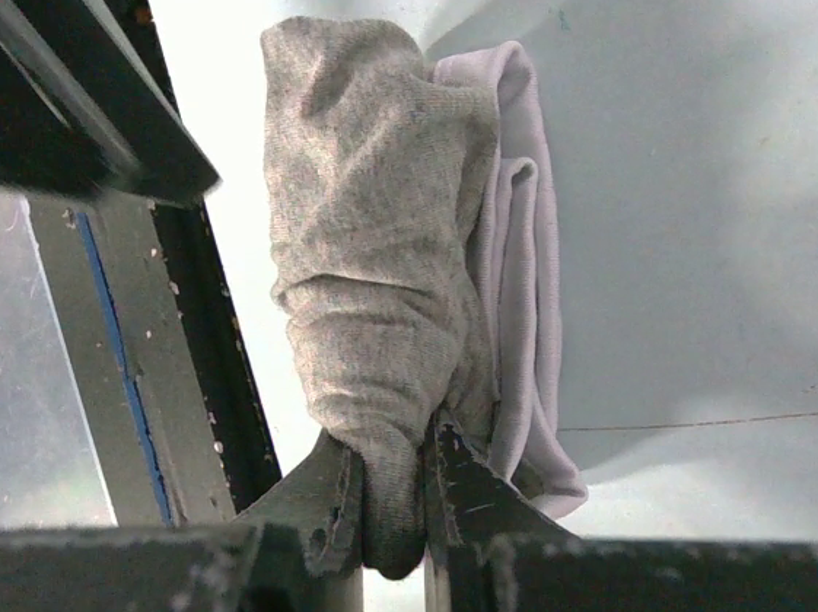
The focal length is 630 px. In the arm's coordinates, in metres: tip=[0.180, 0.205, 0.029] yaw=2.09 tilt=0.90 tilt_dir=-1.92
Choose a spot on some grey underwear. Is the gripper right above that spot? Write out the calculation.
Grey underwear: pixel (376, 239)
Going straight down, the gripper lands at: (459, 390)
Error right in the picture ≈ 0.015 m (as if seen from straight overhead; perspective puts the point's pixel left of the landing spot)
Error up in the picture ≈ 0.044 m
Picture right, in the arm's axes = (cos(yaw), sin(yaw)) = (cos(2.09), sin(2.09)) = (-0.496, 0.868)
Picture up, in the arm's axes = (-sin(yaw), cos(yaw)) = (-0.868, -0.496)
Move = error right * picture right + error up * picture up = 0.015 * (-0.496, 0.868) + 0.044 * (-0.868, -0.496) = (-0.046, -0.009) m
Goal = tip + move = (0.180, 0.205) + (-0.046, -0.009) = (0.134, 0.196) m
Length of the move = sqrt((-0.046)^2 + (-0.009)^2) = 0.047 m
Lined up (within 0.02 m)? 0.047 >= 0.02, so no
